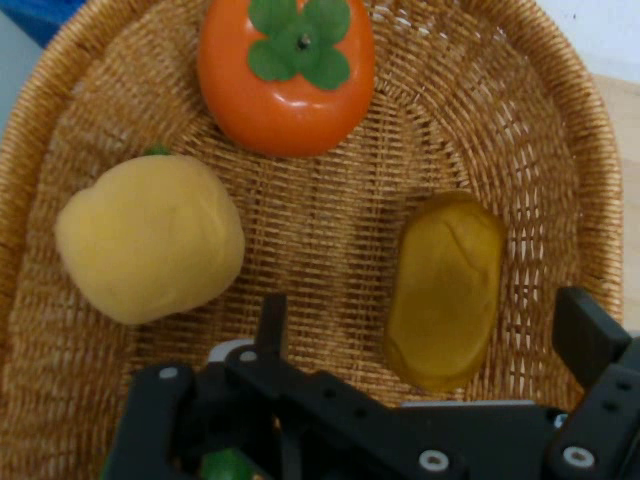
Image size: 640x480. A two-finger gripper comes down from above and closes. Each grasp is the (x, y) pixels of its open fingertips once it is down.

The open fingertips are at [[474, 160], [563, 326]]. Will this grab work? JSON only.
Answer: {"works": false, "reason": "slips"}

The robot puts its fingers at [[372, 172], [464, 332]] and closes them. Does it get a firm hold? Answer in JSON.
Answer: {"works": false, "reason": "finger_hits_object"}

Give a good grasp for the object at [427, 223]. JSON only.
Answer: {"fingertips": [[366, 276], [510, 304]]}

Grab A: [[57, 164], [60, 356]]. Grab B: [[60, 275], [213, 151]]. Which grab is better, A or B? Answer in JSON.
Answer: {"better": "B", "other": "slips"}

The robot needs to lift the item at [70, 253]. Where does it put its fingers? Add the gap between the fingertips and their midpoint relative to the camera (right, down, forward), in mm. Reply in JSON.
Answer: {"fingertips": [[109, 328], [214, 160]], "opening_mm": 90, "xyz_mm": [-72, 1, 279]}

